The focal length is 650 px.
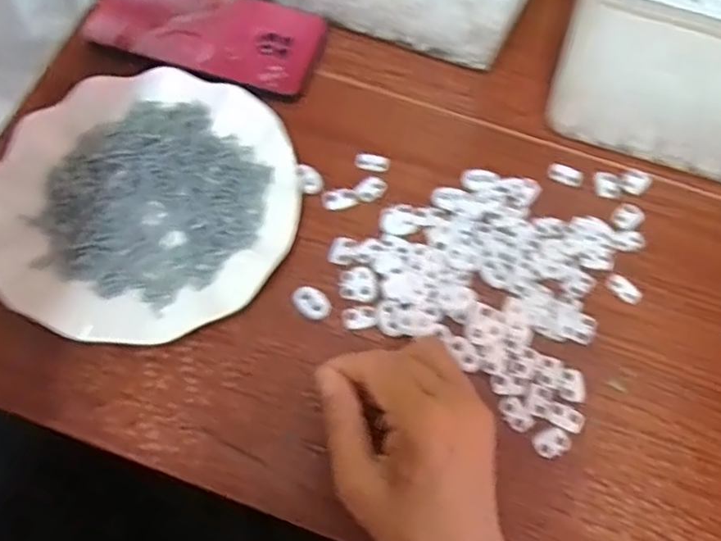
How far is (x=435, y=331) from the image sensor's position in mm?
389

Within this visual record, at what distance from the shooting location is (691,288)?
1.363 feet

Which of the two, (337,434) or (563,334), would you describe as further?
(563,334)

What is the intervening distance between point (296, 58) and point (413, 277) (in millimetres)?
183

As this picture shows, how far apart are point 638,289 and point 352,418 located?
206mm

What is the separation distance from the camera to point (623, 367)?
392 mm

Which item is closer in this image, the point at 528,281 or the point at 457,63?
the point at 528,281

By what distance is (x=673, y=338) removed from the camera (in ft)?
1.316

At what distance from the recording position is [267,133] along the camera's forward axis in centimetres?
42.5

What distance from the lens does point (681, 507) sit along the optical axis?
1.204 feet

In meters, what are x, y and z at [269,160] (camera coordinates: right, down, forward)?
(-0.059, -0.072, 0.419)

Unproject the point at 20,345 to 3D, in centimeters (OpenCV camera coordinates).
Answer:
(-20.4, 4.5, 38.5)

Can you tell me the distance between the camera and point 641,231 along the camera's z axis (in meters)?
0.426

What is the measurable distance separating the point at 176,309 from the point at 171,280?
0.022 meters

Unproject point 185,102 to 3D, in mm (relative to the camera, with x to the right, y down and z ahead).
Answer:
(-118, -113, 430)

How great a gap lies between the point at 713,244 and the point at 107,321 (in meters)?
0.384

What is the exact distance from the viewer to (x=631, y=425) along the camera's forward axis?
381 millimetres

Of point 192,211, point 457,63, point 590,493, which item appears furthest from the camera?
point 457,63

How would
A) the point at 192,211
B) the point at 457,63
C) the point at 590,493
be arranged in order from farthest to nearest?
the point at 457,63
the point at 192,211
the point at 590,493

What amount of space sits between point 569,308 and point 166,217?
0.258 metres

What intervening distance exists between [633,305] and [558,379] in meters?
0.073

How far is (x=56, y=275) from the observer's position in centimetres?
37.8
